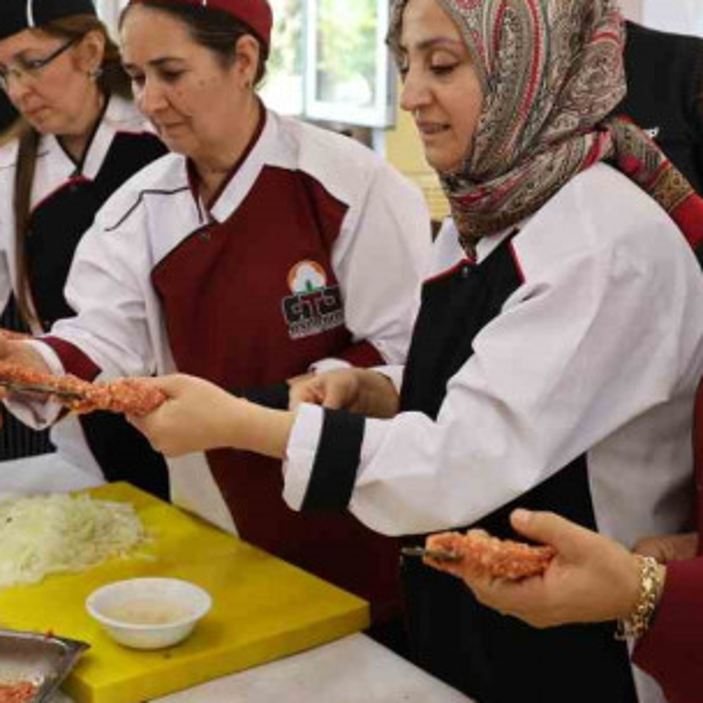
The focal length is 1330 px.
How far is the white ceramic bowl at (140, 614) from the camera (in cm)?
201.3
